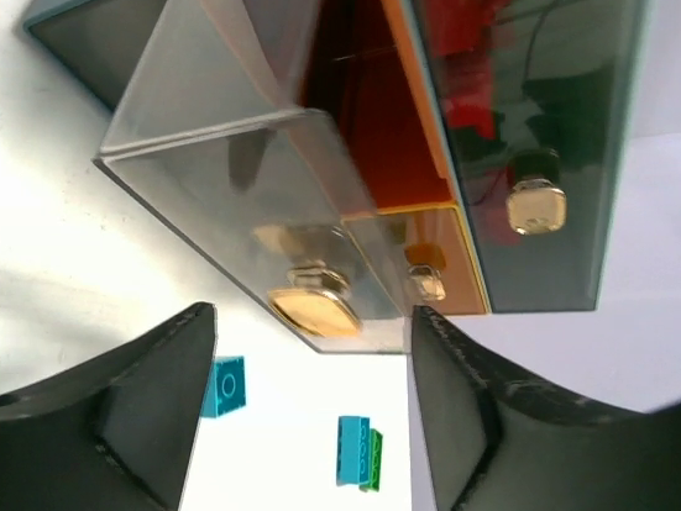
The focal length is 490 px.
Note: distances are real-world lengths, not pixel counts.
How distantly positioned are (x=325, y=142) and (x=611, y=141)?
164 millimetres

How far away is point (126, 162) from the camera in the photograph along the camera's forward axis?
12.5cm

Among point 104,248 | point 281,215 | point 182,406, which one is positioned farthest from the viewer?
point 104,248

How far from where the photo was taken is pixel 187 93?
12.5cm

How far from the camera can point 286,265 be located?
0.165m

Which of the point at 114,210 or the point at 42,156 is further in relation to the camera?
the point at 114,210

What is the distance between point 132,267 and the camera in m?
0.249

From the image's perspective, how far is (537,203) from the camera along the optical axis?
0.800ft

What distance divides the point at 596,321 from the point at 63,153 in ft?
2.411

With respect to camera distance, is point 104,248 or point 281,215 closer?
point 281,215

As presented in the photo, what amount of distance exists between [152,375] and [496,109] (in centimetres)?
17.7

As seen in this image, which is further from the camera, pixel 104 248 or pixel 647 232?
pixel 647 232

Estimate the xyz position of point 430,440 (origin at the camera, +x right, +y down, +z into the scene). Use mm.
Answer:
(23, 46, 121)

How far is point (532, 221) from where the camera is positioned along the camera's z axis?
255 millimetres

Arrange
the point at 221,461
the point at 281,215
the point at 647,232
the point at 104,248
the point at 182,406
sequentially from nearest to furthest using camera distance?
1. the point at 182,406
2. the point at 281,215
3. the point at 104,248
4. the point at 221,461
5. the point at 647,232

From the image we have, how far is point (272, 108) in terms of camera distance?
0.359ft

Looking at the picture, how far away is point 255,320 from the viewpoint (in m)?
0.357

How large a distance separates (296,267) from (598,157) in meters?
0.157

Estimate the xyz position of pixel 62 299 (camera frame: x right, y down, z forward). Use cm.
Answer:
(-12.2, 1.9, 20.8)

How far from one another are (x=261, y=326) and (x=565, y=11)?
276mm

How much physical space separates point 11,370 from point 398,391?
1.908 feet

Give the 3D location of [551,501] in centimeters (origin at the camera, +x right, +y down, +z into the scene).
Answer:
(2.7, 3.1, 6.1)

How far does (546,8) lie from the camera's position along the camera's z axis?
0.549ft
